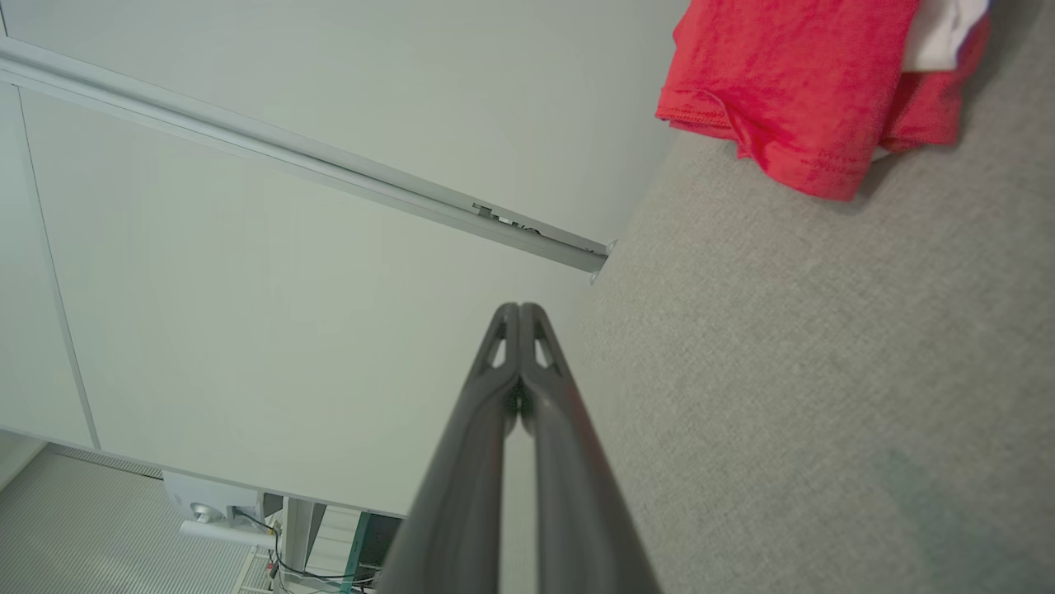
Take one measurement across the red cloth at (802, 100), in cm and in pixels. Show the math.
True span ~ 13.8 cm
Edge pixels: (660, 100), (958, 100)
Span in pixels = 958 - 660 = 298 px
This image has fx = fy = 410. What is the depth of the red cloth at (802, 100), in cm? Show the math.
Distance from the camera = focal length * true span / span in pixels = 410 * 13.8 / 298 = 19.0 cm
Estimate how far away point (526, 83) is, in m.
0.62
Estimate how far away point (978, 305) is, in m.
0.12
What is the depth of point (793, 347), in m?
0.18
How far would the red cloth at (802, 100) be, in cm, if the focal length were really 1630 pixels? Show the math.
Distance from the camera = focal length * true span / span in pixels = 1630 * 13.8 / 298 = 75.5 cm
